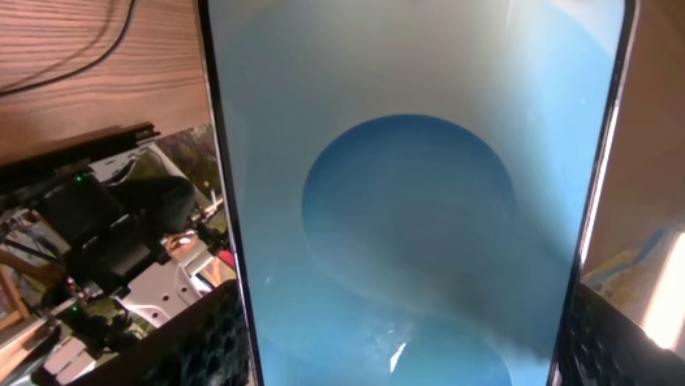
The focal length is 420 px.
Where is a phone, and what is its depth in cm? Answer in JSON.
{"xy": [414, 67], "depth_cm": 7.3}
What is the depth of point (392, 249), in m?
0.087
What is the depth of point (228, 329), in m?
0.081
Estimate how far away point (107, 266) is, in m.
0.435
